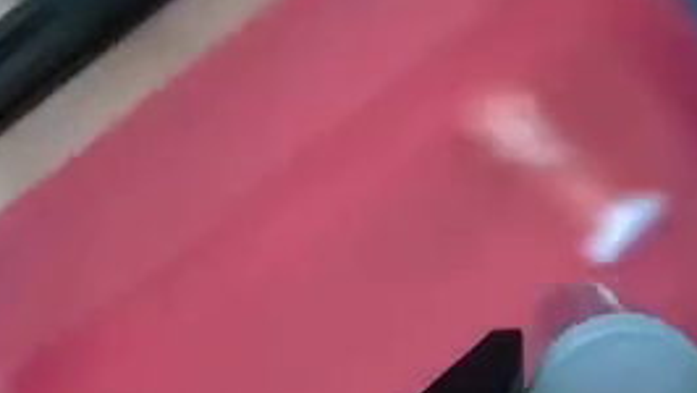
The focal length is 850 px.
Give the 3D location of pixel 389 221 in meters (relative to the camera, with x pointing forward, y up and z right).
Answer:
(0.279, -0.008, 0.014)

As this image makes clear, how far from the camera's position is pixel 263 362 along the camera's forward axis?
11.26 inches

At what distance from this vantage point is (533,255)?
0.262 metres

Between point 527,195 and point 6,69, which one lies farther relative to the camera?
point 6,69

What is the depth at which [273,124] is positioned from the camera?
0.284 meters

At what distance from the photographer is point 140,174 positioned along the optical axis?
10.85 inches

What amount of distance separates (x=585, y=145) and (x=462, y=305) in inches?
2.52

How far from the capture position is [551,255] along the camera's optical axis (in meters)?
0.260

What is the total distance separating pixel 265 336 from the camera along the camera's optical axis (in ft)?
0.941

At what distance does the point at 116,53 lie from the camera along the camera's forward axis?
1.029 feet

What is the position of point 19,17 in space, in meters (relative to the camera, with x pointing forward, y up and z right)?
(0.296, 0.056, -0.100)

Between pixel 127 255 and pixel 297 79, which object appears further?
pixel 127 255

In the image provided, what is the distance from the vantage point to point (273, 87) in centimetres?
26.7

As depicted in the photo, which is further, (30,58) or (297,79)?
(30,58)

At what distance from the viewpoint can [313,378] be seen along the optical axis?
280 mm

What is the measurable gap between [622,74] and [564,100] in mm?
20

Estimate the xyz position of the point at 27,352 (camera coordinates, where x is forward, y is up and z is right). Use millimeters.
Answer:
(311, -52, -104)

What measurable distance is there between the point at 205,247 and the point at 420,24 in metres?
0.102

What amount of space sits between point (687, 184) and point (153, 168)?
16.4 cm

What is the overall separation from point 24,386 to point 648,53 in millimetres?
234

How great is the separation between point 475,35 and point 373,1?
0.043m
